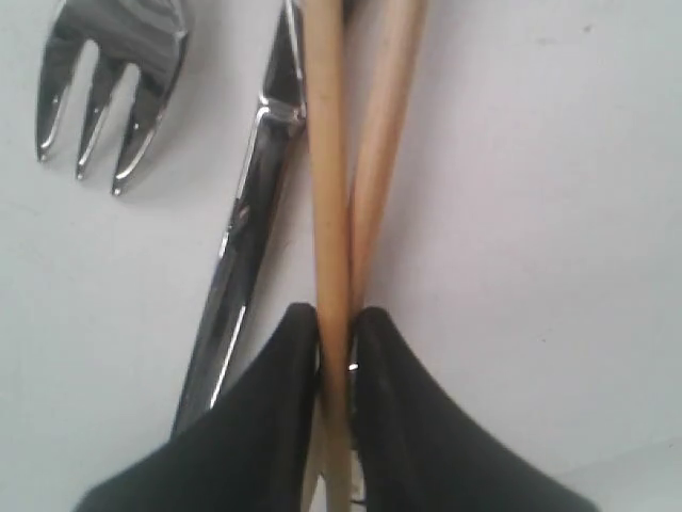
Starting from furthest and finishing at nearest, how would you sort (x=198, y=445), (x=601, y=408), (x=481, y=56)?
(x=601, y=408)
(x=481, y=56)
(x=198, y=445)

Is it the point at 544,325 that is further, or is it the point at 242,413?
the point at 544,325

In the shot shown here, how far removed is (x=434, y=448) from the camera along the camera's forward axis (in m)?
0.074

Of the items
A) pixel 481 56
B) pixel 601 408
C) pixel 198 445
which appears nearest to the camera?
pixel 198 445

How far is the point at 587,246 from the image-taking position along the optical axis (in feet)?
0.435

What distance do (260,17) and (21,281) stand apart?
0.084 m

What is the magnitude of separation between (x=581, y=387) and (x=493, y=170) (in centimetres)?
7.0

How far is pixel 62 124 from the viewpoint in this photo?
4.51 inches

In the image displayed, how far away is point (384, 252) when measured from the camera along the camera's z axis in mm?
130

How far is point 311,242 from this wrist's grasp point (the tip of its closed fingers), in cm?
3.1

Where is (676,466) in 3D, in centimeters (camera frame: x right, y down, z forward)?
(10.2, 7.0, 16.1)

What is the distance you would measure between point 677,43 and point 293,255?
98mm

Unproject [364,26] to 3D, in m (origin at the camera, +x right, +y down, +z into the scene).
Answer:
(0.005, -0.044, 0.112)

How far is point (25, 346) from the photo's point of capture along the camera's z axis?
134 millimetres

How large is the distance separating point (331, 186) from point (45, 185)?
0.067 meters

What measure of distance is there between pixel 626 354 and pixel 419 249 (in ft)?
0.220

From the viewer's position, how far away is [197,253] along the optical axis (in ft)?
0.414

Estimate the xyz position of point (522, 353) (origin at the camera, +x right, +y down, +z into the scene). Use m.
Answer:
(0.050, 0.032, 0.143)

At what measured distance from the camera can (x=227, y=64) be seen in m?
0.112

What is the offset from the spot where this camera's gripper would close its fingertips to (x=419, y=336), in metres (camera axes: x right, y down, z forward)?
(0.022, -0.005, 0.018)

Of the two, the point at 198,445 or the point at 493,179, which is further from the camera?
the point at 493,179

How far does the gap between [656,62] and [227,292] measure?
0.111 m

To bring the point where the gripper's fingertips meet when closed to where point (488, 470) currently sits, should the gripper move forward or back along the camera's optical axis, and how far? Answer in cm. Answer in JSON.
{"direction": "back", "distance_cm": 5.2}

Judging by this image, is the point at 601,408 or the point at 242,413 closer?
the point at 242,413

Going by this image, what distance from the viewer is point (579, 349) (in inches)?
5.65

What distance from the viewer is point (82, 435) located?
0.144 meters

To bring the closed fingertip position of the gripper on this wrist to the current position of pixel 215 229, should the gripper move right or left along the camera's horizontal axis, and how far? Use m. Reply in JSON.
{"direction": "left", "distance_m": 0.029}
